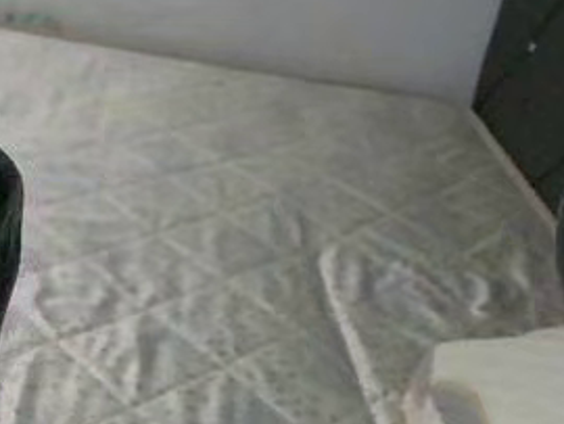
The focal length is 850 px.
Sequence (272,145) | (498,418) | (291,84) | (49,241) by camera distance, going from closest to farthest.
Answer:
(498,418)
(49,241)
(272,145)
(291,84)

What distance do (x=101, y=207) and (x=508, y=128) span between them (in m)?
0.621

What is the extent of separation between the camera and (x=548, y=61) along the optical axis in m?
1.122

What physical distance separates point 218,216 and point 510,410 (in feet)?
1.371

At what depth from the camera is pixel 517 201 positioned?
1084 mm

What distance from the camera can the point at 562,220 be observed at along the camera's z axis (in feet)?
0.342

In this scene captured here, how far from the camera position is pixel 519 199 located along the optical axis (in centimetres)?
109.1

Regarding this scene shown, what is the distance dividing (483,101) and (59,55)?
2.112 feet

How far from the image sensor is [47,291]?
72.9 centimetres

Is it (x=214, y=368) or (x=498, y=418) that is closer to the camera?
(x=498, y=418)

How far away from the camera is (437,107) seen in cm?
131.8

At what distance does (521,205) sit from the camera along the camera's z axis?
3.527 ft

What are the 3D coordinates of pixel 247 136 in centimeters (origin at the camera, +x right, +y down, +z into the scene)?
(-4.4, -9.8, 109.0)

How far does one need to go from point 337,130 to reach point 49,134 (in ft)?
1.305

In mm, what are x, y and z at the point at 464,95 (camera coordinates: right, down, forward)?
(293, -189, 1362)

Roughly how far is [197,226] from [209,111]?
0.297 m

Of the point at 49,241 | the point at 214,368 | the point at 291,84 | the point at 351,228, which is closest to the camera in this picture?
the point at 214,368

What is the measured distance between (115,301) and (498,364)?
32.2 centimetres

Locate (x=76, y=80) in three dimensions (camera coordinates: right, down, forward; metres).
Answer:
(-0.280, -0.180, 1.133)

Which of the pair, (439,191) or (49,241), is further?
(439,191)

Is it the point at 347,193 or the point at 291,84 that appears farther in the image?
the point at 291,84

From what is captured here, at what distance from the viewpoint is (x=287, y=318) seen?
776 millimetres

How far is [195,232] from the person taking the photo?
0.864 meters
